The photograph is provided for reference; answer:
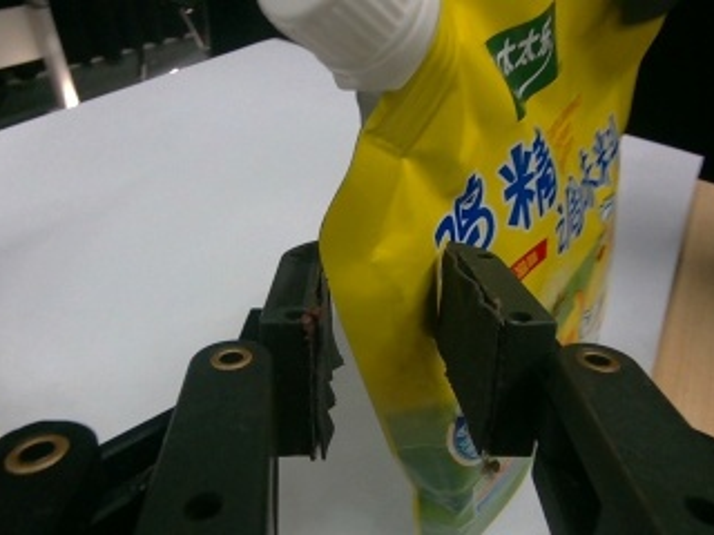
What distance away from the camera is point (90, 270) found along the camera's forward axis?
27.7 centimetres

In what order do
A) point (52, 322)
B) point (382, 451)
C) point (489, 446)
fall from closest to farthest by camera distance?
point (489, 446)
point (382, 451)
point (52, 322)

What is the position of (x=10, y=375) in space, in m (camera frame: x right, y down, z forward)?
(-0.163, 0.051, 0.221)

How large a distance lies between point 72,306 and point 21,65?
179.6cm

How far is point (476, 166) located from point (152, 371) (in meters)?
0.194

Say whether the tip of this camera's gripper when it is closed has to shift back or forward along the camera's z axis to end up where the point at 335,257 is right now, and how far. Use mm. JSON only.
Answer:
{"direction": "back", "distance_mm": 28}

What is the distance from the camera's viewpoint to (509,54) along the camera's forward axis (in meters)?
0.112

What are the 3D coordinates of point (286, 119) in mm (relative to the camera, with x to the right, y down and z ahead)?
(-65, -136, 443)

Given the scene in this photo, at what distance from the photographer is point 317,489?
0.638 ft

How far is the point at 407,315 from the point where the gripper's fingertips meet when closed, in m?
0.022

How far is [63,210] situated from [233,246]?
4.85 inches

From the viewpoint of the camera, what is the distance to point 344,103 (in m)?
0.480

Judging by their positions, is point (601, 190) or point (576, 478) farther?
point (601, 190)

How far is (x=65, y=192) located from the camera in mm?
333

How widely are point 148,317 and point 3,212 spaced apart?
0.490 feet

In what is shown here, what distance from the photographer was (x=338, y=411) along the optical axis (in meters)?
0.222

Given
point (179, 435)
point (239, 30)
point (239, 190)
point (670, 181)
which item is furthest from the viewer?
point (239, 30)

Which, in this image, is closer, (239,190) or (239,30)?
(239,190)

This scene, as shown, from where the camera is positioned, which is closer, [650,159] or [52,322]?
[52,322]

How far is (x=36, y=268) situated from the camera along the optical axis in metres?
0.275

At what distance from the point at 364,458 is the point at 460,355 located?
0.135m

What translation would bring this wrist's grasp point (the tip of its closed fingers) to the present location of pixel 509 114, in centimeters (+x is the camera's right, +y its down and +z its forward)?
(3.0, -4.3, 0.0)

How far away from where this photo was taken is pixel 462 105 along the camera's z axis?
0.086 metres

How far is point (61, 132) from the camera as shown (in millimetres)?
397

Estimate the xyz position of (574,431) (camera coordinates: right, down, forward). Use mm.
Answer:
(28, 21, 64)

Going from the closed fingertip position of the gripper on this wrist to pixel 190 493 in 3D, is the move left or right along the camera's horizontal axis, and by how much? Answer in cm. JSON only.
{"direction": "left", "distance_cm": 2.3}

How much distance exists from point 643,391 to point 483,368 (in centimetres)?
2.3
